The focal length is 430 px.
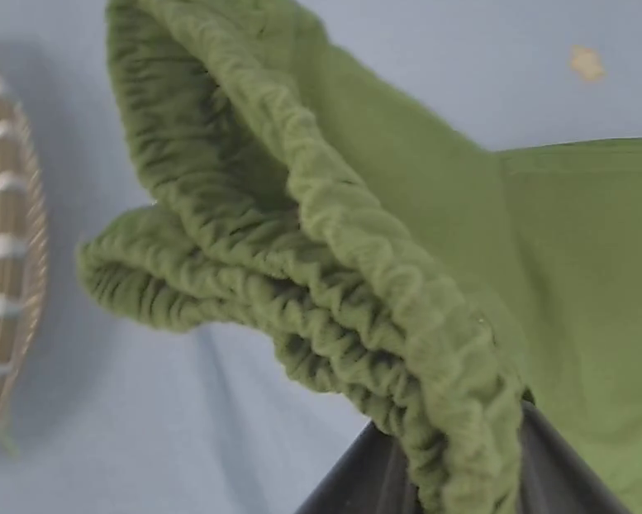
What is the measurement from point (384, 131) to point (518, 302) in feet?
0.44

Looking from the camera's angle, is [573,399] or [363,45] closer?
[573,399]

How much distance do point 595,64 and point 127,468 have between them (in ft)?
1.49

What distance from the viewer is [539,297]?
0.806ft

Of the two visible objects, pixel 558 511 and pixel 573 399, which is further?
pixel 573 399

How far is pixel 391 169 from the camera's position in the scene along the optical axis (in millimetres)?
251

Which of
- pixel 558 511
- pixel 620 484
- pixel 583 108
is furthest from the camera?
pixel 583 108

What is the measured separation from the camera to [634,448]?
22.3 centimetres

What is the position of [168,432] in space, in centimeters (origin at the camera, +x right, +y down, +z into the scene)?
(-9.2, 10.2, 25.3)

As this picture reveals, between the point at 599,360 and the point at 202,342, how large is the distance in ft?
0.80

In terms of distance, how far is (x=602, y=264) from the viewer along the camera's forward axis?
251mm

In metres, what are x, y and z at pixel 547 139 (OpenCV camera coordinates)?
(0.166, -0.086, 0.280)

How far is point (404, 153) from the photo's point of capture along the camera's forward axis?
9.98 inches

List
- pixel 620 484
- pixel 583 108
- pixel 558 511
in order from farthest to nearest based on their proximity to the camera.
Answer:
pixel 583 108 → pixel 620 484 → pixel 558 511

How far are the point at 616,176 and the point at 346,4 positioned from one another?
9.79 inches

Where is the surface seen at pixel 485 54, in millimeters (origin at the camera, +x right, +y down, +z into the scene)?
(121, -156, 288)

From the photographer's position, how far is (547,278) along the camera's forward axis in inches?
9.76

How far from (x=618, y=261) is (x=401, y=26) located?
0.783ft

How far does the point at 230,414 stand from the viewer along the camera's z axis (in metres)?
0.26

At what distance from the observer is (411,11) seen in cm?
29.2

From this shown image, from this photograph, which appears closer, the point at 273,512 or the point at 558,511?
the point at 558,511

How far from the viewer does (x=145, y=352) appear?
0.847 feet

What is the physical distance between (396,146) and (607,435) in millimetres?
230
